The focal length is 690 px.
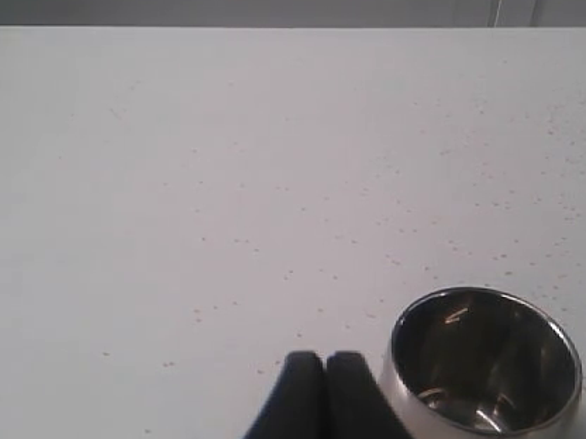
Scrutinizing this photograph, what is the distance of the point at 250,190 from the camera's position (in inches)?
17.51

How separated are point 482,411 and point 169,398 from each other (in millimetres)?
137

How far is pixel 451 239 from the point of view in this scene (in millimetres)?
404

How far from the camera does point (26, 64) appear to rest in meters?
0.590

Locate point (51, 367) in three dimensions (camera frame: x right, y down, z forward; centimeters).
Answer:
(-11.3, 6.9, 33.0)

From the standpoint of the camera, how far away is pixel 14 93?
548 mm

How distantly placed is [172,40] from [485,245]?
0.365m

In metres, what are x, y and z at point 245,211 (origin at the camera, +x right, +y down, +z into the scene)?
(-0.029, -0.005, 0.426)

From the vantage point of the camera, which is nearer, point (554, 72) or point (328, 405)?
point (328, 405)

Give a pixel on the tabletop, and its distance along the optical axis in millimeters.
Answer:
[428,235], 407 millimeters

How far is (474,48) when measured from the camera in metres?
0.619

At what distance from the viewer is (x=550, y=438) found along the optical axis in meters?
0.230

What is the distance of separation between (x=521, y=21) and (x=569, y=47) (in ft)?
1.357

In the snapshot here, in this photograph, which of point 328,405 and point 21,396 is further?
point 21,396

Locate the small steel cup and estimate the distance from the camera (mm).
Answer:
(485, 383), 288 mm

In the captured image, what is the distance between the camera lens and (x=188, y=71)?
0.581 metres

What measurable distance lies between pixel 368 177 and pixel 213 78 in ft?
0.609

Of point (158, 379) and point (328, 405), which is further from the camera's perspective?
point (158, 379)

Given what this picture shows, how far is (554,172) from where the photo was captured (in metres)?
0.461
